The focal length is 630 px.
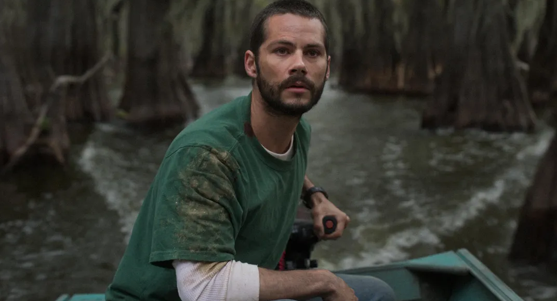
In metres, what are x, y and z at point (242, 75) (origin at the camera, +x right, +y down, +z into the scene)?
(-2.06, -4.36, 36.41)

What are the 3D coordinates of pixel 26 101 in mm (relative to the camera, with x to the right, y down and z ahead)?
(-3955, -775, 9869)

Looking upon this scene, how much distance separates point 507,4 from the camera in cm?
1822

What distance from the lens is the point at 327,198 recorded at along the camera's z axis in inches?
112

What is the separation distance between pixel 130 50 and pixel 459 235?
366 inches

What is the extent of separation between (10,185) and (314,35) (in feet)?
24.3

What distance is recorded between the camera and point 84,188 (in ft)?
28.3

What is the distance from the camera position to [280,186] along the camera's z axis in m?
2.17

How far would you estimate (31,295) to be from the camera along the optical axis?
5.31m

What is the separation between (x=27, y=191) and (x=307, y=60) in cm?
708

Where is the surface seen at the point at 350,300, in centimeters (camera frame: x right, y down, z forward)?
(24, 50, 212)

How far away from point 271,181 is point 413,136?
1166 centimetres

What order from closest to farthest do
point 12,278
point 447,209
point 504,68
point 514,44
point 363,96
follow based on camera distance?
point 12,278
point 447,209
point 504,68
point 514,44
point 363,96

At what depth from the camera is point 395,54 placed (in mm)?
22713

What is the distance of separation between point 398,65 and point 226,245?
21670 millimetres

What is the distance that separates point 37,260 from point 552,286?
467 cm

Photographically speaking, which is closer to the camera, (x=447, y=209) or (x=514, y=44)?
(x=447, y=209)

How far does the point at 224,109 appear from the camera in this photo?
214cm

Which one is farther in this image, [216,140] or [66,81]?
[66,81]

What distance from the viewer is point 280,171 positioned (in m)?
2.17

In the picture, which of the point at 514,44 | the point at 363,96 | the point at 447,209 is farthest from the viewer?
the point at 363,96

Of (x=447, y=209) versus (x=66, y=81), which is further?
(x=66, y=81)

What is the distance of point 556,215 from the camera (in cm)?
533
